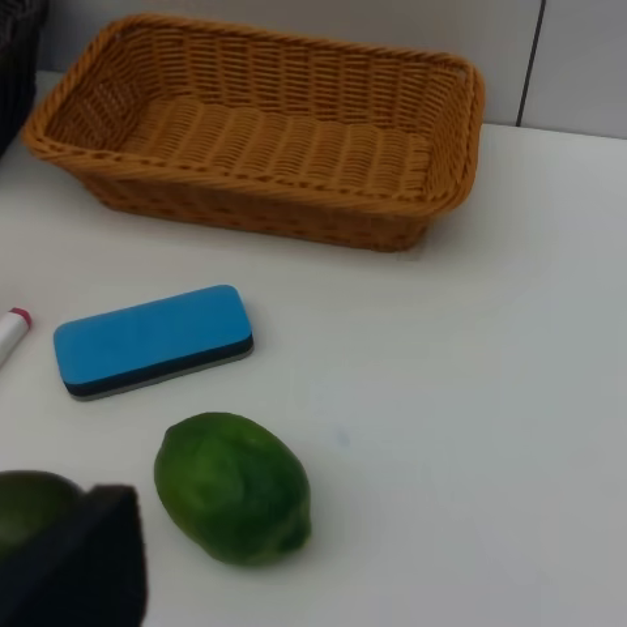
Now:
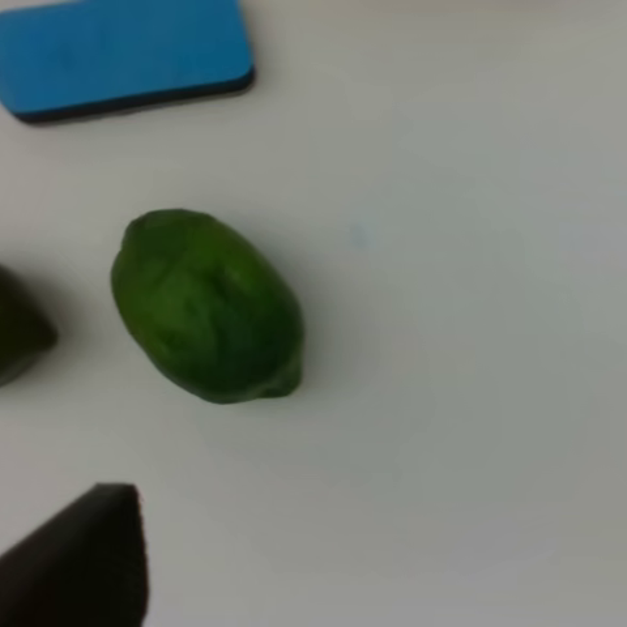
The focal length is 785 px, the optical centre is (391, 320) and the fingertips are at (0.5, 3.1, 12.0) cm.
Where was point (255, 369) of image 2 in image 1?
[273, 507]
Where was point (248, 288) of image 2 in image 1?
[264, 446]
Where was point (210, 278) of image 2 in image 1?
[234, 441]
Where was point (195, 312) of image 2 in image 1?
[225, 464]
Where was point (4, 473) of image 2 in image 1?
out of view
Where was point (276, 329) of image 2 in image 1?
[288, 474]
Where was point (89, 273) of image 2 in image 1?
[134, 478]
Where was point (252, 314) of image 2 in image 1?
[269, 462]
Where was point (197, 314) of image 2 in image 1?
[227, 465]
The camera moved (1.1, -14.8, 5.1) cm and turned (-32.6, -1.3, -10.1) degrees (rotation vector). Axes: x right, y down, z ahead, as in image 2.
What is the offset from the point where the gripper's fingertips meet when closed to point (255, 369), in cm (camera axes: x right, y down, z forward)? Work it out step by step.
Same point in image 1: (273, 507)
Lens distortion: small
With the camera's turn undone = (273, 507) rotated by (32.6, 1.3, 10.1) degrees = (297, 26)
Parallax in y = 26 - 369 = -343 px
Pixels from centre = 26 - 320 = -294 px
Depth = (focal length * move down - pixels from centre * move ahead) / parallax = (785 * (-14.8) - (-294) * 5.1) / (-343) = (-11618 - (-1499.4)) / (-343) = -10118.6 / (-343) = 29.5 cm
Right of the camera = (x - centre x) * depth / focal length = (255 - 391) * 29.5 / 785 = -5.1 cm
Down from the camera = (y - centre y) * depth / focal length = (369 - 320) * 29.5 / 785 = 1.8 cm
Offset = (right, down, depth) - fingertips = (-5.1, 1.8, 29.5) - (0.5, 3.1, 12.0) = (-5.6, -1.3, 17.5) cm
Between the fingers? no
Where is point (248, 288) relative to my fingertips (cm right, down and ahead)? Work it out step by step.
Same point in image 1: (264, 446)
Lens distortion: small
With the camera's turn undone = (264, 446) rotated by (32.6, 1.3, 10.1) degrees = (293, -44)
Parallax in y = -44 - 288 = -332 px
Pixels from centre = -44 - 320 = -364 px
Depth = (focal length * move down - pixels from centre * move ahead) / parallax = (785 * (-14.8) - (-364) * 5.1) / (-332) = (-11618 - (-1856.4)) / (-332) = -9761.6 / (-332) = 29.4 cm
Right of the camera = (x - centre x) * depth / focal length = (248 - 391) * 29.4 / 785 = -5.4 cm
Down from the camera = (y - centre y) * depth / focal length = (288 - 320) * 29.4 / 785 = -1.2 cm
Offset = (right, down, depth) - fingertips = (-5.4, -1.2, 29.4) - (0.5, 3.1, 12.0) = (-5.9, -4.3, 17.4) cm
Between the fingers? no
